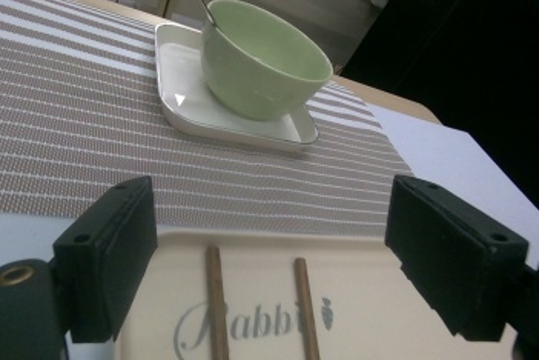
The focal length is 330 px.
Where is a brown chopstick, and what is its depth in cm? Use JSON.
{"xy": [310, 343], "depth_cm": 18.4}
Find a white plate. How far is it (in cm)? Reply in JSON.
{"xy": [195, 111], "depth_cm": 28.0}
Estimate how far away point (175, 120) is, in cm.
25.3
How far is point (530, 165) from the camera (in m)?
1.145
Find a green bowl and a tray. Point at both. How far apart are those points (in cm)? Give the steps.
Green bowl: pixel (269, 82), depth ≈ 25.2 cm
Tray: pixel (376, 320), depth ≈ 21.6 cm
Difference in the image plane ≈ 17.8 cm
Depth difference = 25.2 - 21.6 = 3.6 cm
Straight-line distance = √(difference in the image plane² + depth difference²) = √(17.8² + 3.6²) = 18.2 cm
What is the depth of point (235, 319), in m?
0.176
